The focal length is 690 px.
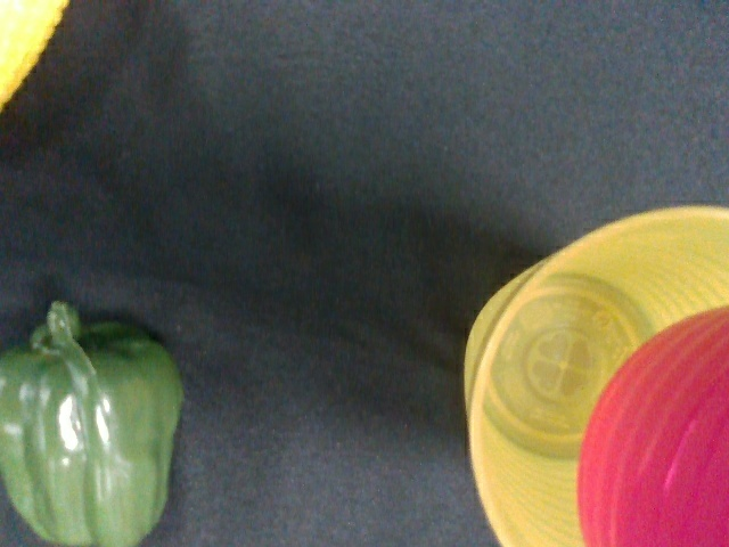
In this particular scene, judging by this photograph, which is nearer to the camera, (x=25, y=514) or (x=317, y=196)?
(x=25, y=514)

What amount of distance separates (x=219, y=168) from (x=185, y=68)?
0.03 meters

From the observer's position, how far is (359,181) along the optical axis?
205mm

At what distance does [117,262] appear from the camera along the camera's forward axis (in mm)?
206

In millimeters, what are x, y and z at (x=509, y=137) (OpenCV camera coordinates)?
(42, -40, 205)

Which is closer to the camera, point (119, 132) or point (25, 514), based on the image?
point (25, 514)

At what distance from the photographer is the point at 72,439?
16.3cm

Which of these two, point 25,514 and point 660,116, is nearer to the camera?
point 25,514

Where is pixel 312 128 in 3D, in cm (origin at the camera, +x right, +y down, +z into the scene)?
(-1.6, -4.3, 20.6)

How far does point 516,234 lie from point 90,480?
131 mm

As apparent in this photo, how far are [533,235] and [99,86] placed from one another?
0.444ft

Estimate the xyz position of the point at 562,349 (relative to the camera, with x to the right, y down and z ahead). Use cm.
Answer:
(5.7, 2.2, 20.2)

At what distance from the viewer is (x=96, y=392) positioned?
0.533ft

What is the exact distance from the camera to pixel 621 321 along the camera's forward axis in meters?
0.20

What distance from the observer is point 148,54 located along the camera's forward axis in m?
0.21

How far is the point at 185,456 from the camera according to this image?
0.21 meters

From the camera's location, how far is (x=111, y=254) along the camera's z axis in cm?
20.6

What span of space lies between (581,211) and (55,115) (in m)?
0.16

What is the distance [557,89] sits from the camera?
0.20m

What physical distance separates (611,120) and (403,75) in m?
0.06
